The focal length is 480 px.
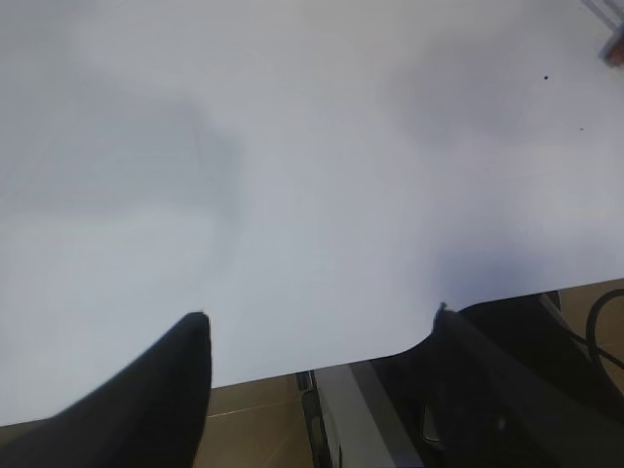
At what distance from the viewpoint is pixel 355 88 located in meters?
0.30

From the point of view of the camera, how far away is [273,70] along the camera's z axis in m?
0.29

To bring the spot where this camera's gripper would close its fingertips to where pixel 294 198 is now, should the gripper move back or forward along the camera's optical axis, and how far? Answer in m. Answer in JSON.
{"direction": "forward", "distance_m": 0.184}

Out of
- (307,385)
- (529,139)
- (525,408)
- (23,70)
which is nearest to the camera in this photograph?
(525,408)

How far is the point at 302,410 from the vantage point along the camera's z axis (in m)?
0.95

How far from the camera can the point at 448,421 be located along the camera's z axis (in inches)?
4.16

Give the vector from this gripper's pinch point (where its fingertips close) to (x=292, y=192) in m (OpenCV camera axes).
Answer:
(-0.015, -0.048, 0.184)

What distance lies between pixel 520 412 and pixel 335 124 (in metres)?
0.24

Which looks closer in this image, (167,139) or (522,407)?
(522,407)

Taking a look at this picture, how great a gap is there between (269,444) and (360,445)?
0.31m

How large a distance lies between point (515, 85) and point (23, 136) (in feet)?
0.99

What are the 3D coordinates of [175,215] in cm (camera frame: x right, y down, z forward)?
(-8.5, -0.1, 29.9)

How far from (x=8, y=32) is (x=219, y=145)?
13.5 cm

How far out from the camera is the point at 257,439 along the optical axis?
37.77 inches

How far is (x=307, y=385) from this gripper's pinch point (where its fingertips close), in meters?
0.84

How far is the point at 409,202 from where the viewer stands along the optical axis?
311mm

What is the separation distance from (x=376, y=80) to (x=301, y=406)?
0.80 meters

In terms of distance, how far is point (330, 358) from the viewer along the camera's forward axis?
32.0cm

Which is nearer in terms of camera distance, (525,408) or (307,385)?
(525,408)

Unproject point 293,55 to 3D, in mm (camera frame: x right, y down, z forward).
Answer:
(-11, -100, 294)

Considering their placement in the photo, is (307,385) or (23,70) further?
(307,385)

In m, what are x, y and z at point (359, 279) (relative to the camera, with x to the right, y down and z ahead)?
(0.031, 0.040, 0.315)

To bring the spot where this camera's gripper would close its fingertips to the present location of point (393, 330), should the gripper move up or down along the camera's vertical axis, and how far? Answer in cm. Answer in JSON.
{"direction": "down", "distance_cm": 4.3}

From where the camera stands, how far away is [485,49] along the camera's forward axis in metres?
0.30

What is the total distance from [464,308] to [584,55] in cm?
18.1

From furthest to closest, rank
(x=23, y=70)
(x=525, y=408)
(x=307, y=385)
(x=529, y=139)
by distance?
(x=307, y=385) > (x=529, y=139) > (x=23, y=70) > (x=525, y=408)

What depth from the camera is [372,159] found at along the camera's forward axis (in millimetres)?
306
